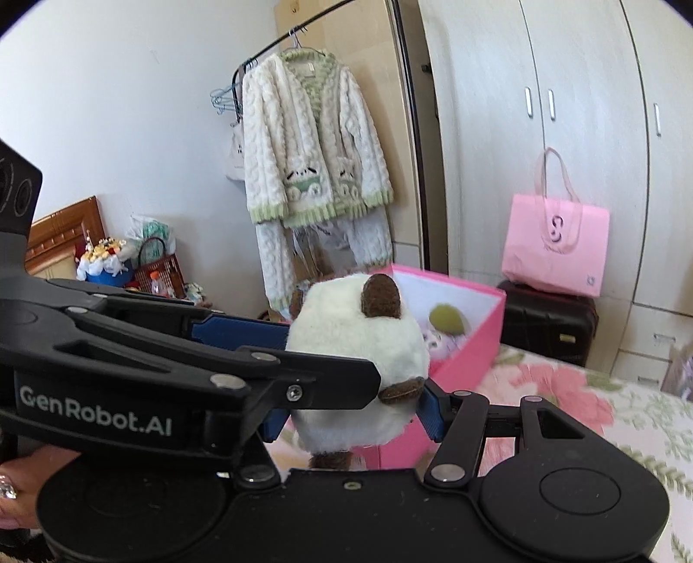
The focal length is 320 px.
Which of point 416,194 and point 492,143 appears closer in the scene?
point 492,143

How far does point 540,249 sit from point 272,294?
906 millimetres

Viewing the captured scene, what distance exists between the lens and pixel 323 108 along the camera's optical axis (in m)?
0.977

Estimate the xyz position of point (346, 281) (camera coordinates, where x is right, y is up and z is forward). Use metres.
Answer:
(-0.002, 0.009, 0.126)

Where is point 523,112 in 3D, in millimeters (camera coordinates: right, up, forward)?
(520, 581, 744)

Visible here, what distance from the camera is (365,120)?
3.449 feet

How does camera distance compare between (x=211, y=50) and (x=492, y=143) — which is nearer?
(x=492, y=143)

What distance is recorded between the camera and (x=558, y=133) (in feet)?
2.325

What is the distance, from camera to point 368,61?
1037 mm

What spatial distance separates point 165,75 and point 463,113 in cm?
128.0

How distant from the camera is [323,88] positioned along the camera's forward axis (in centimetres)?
95.3

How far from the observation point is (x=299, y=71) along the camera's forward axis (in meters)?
0.892

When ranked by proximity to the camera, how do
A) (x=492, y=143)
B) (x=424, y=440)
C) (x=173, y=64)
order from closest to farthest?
(x=424, y=440), (x=492, y=143), (x=173, y=64)

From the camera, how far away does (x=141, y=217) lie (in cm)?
115.7

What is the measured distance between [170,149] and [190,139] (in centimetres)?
10.9

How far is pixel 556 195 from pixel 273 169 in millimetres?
882

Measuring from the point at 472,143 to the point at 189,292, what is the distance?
3.964 feet

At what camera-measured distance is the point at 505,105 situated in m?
0.766

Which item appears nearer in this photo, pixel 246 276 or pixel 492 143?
pixel 492 143

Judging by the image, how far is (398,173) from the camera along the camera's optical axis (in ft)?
3.989

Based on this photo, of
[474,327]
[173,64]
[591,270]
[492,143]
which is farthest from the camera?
[173,64]

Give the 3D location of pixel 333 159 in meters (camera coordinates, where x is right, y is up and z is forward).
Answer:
(-0.062, 0.513, 1.058)

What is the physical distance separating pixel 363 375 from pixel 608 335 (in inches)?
45.87
